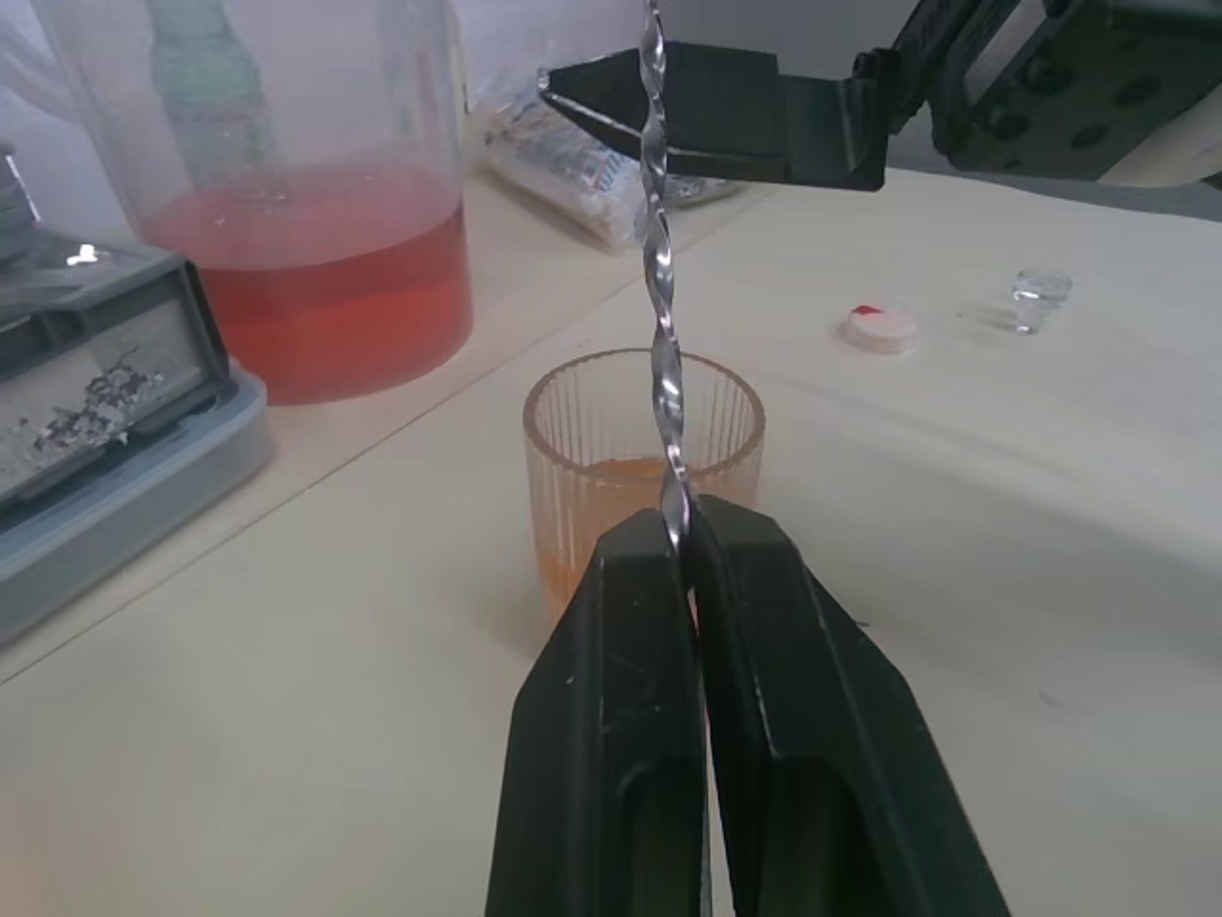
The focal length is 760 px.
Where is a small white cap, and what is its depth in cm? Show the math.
Pixel: (871, 329)
Edges: (847, 324), (916, 338)
Size in the image = √((916 − 847)² + (338 − 324)²) = 70 px
Actual size ≈ 3.8 cm
Depth = focal length × actual size / size in the image = 760 × 3.8 / 70 = 41.3 cm
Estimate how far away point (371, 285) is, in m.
0.360
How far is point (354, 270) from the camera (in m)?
0.353
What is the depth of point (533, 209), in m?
0.588
